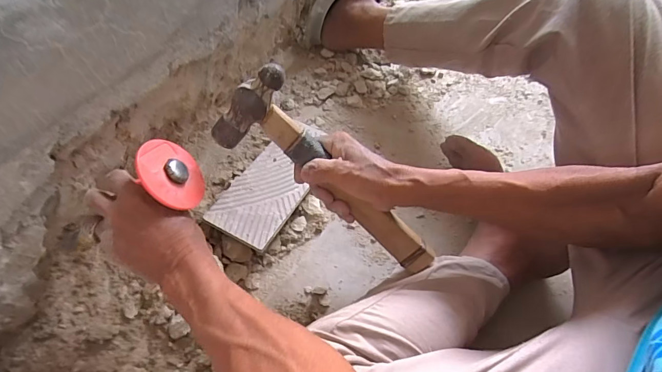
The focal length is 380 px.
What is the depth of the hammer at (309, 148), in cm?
43.8
